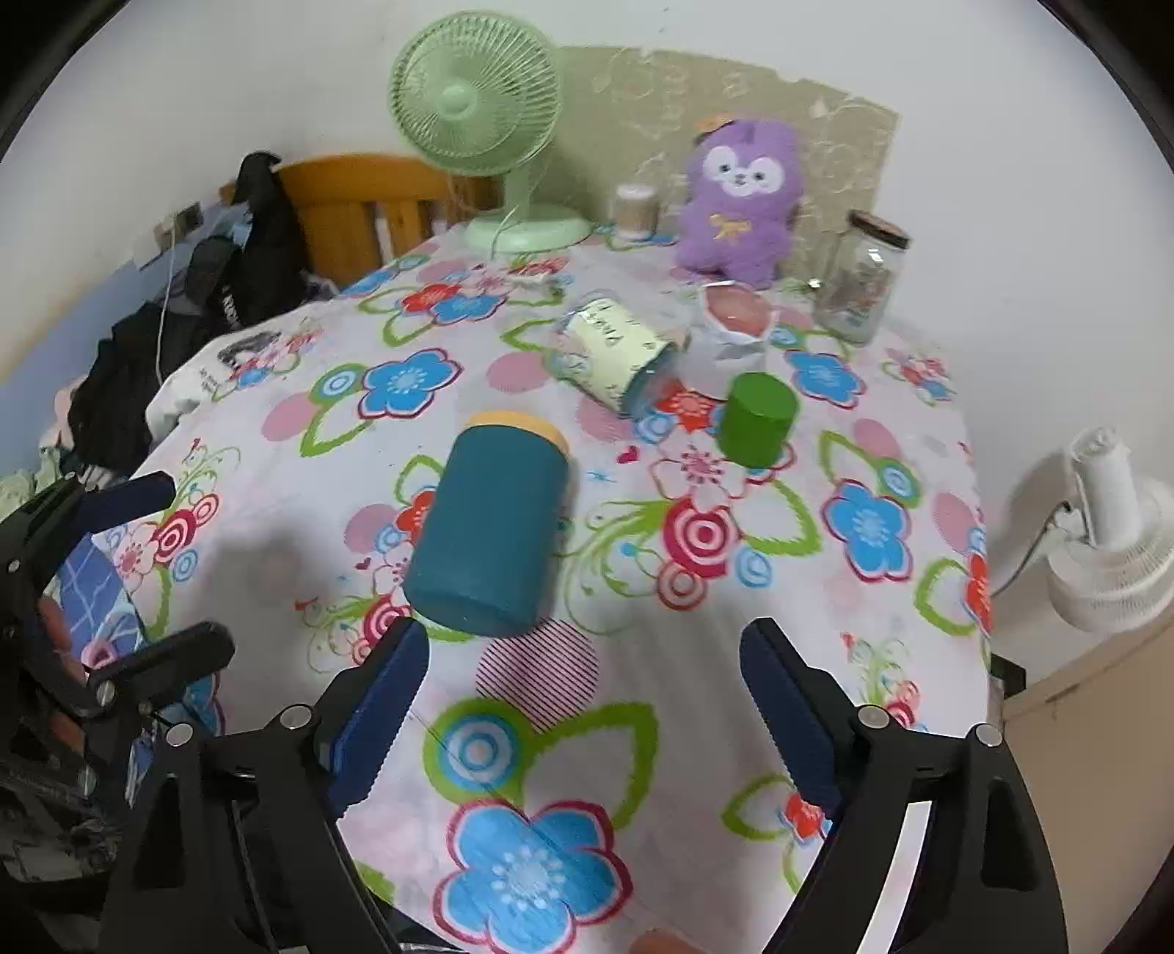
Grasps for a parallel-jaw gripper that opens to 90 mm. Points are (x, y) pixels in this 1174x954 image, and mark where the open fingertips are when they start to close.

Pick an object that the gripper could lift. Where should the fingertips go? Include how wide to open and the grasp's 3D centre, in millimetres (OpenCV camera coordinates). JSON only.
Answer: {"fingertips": [[707, 407], [798, 448]], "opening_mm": 71, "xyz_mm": [118, -53, 299]}

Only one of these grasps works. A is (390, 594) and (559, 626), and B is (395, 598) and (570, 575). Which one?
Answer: B

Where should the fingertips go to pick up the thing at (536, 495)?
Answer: [[423, 511], [577, 538]]

